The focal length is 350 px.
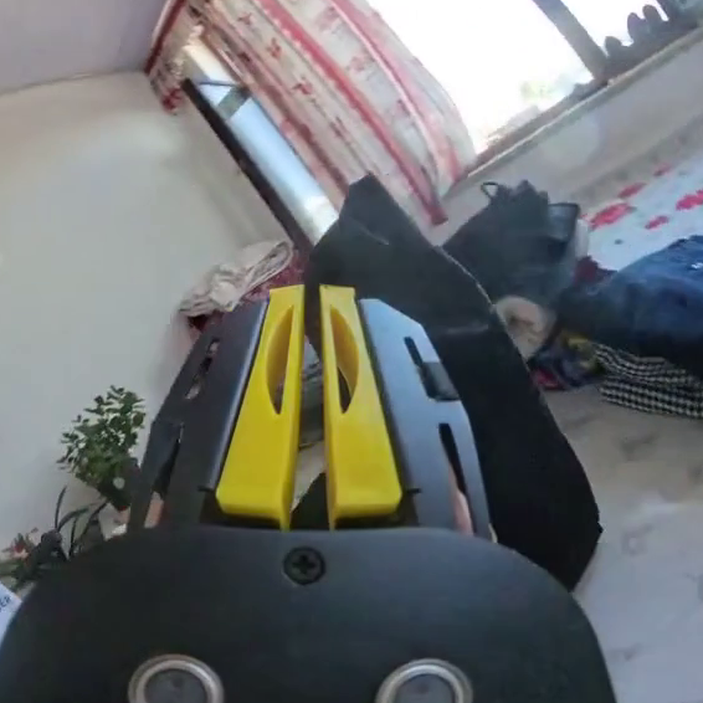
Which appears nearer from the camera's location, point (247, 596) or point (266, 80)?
point (247, 596)

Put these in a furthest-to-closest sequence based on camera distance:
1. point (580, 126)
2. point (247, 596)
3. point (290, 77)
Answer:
1. point (290, 77)
2. point (580, 126)
3. point (247, 596)

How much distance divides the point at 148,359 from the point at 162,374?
125 mm

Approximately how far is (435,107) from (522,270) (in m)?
1.64

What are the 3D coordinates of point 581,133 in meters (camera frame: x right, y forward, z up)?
(1.236, 1.362, 1.025)

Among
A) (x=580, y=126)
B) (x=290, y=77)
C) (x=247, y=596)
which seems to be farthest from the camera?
(x=290, y=77)

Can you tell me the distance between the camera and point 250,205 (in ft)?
8.44

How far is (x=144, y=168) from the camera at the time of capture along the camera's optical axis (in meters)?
2.07

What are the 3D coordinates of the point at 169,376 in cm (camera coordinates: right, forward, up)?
(-110.1, 195.0, -18.4)

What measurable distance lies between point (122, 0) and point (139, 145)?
1.26m

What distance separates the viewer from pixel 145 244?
1.99 metres

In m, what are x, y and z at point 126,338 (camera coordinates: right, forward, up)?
(-1.353, 1.824, 0.042)

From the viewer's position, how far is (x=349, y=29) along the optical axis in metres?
1.47

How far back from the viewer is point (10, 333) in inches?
53.66

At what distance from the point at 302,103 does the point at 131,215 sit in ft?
4.71

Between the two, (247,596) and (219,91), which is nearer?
(247,596)

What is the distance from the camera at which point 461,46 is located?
1.44 m

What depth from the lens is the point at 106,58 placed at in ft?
5.82

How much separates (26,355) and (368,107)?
2.52m

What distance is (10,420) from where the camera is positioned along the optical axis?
51.35 inches

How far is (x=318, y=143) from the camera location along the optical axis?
2104 mm

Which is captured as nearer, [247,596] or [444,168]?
[247,596]

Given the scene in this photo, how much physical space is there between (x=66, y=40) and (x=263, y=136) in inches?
73.70
